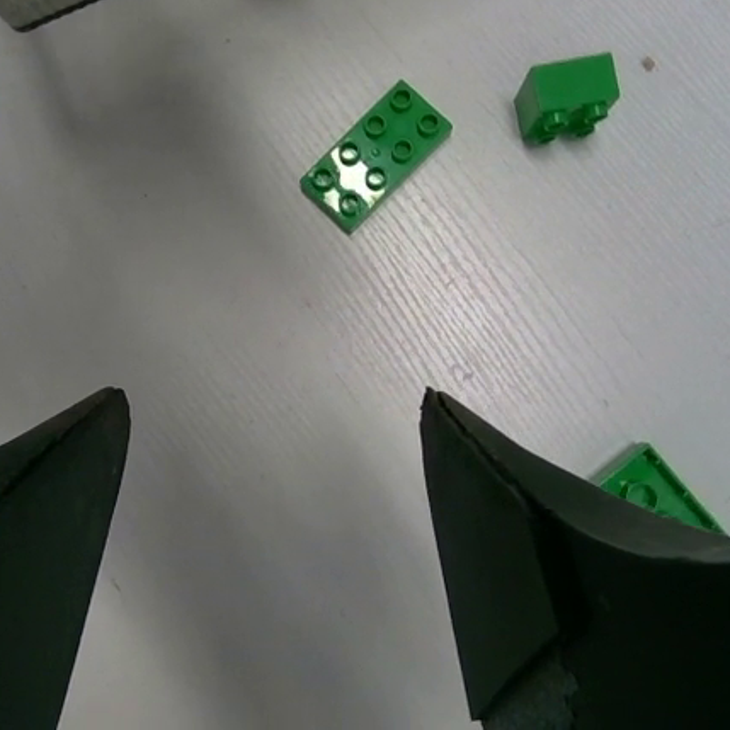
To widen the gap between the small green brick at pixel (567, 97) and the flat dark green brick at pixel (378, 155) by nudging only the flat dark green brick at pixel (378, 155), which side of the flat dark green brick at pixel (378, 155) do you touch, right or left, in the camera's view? right
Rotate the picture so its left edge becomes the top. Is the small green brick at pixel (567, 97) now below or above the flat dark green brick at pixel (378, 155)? below
